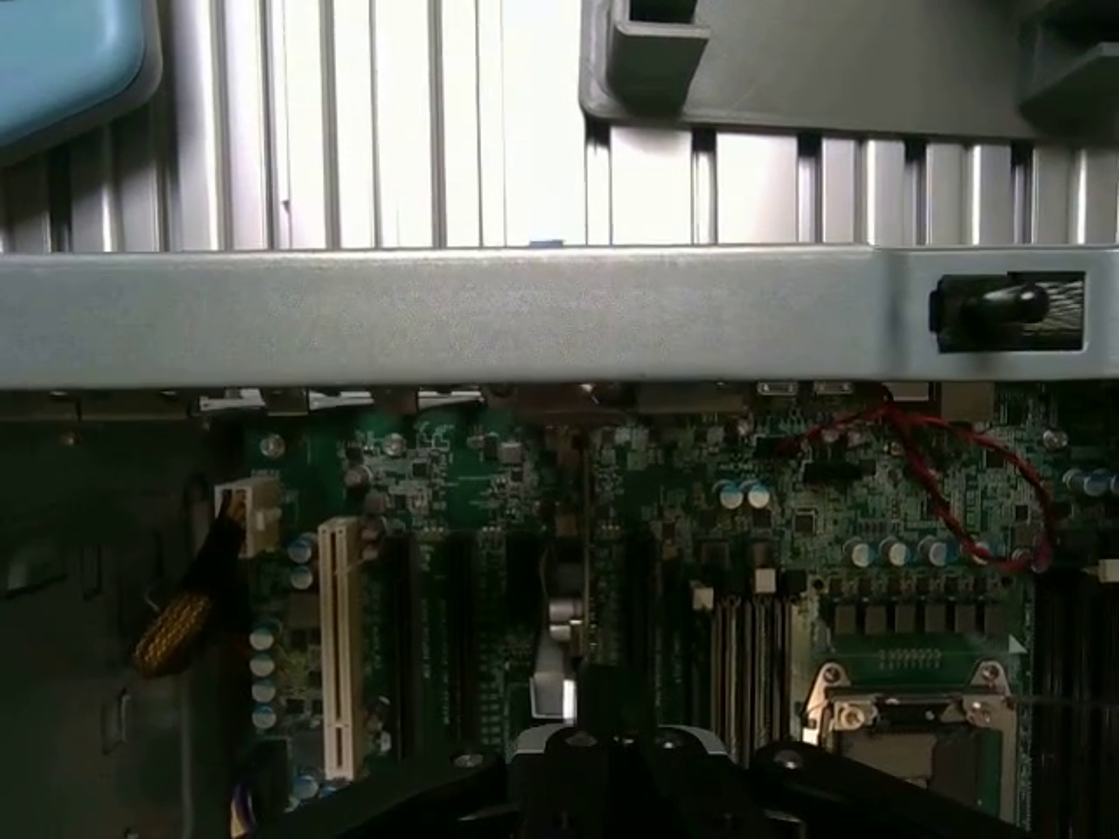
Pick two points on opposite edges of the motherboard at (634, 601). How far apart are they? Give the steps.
Physical size: about 27.4 cm
Edges: (251, 599), (1033, 604)
Size in the image = sqrt((1033 - 251)^2 + (604 - 599)^2) = 782 px
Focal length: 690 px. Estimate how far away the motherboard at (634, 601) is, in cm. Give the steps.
Depth = focal length * physical size / size in the image = 690 * 27.4 / 782 = 24.2 cm
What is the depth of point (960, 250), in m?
0.085
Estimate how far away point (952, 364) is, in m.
0.086
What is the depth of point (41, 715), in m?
0.153
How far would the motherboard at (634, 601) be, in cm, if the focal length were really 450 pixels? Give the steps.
Depth = focal length * physical size / size in the image = 450 * 27.4 / 782 = 15.8 cm
